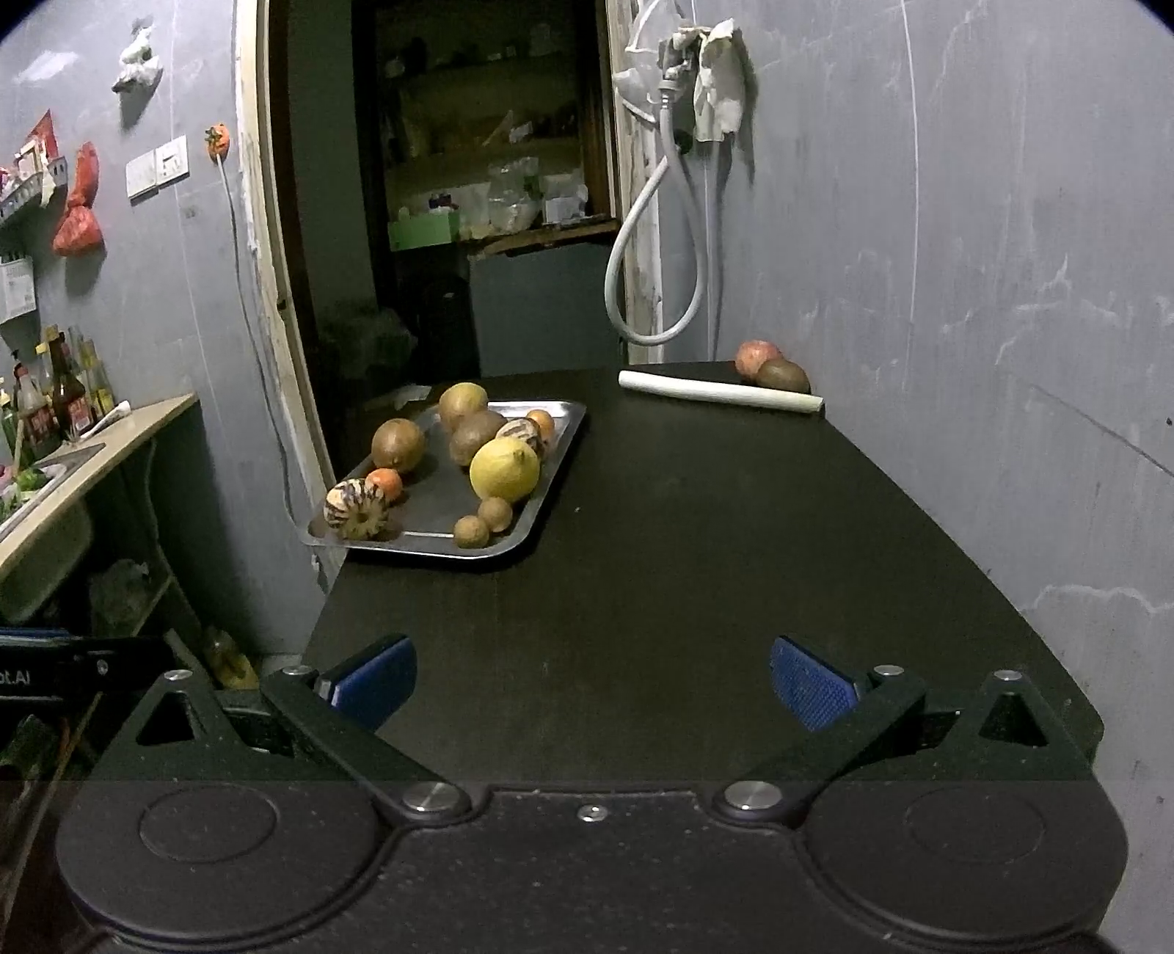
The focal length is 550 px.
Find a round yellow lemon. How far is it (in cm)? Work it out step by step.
Location: (503, 468)
Edge pixels: (470, 465), (539, 474)
Apparent size = √((539 - 470)² + (474 - 465)²) = 70 px
Actual size ≈ 5.5 cm
Distance from the camera = focal length · actual size / apparent size = 550 · 5.5 / 70 = 43.2 cm
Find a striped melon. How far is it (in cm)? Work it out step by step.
Location: (356, 505)
Edge pixels: (355, 478), (355, 539)
Apparent size = 539 - 478 = 61 px
Actual size ≈ 4.7 cm
Distance from the camera = focal length · actual size / apparent size = 550 · 4.7 / 61 = 42.4 cm
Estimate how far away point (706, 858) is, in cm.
4.6
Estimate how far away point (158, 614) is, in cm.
101.5
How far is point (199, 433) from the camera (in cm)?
97.7
